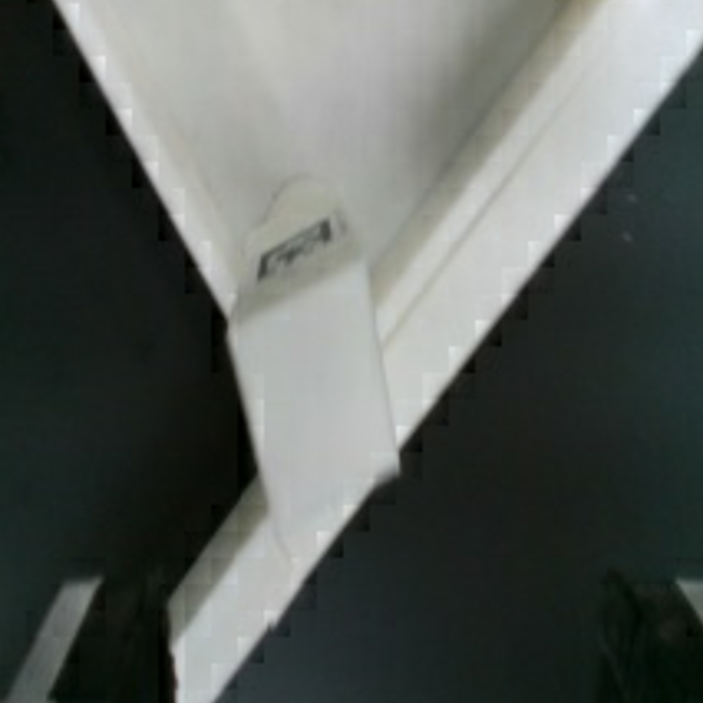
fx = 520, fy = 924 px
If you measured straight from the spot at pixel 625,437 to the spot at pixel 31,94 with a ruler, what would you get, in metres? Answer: About 0.243 metres.
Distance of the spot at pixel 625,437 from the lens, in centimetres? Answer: It's 22.7 centimetres away.
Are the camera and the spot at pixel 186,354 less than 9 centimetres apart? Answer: No
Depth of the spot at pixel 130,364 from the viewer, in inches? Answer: Its depth is about 7.8 inches.
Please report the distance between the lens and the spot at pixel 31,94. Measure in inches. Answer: Around 7.0 inches.
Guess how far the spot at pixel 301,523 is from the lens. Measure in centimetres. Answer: Estimated at 11.7 centimetres.
